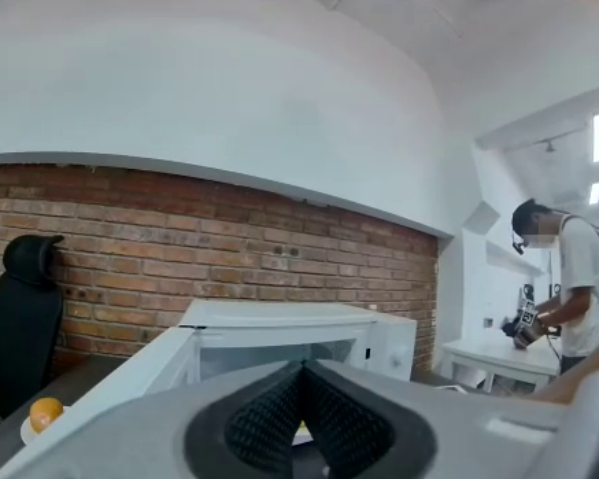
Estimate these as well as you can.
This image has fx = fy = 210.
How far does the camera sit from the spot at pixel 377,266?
102.6 cm, roughly.
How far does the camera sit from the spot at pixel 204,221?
74.2 cm, roughly.
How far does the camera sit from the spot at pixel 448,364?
82.3 cm, roughly.
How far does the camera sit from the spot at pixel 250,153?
72.0 cm, roughly.
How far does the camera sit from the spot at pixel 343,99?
95.8 cm, roughly.
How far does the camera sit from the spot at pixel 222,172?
68.4 cm, roughly.
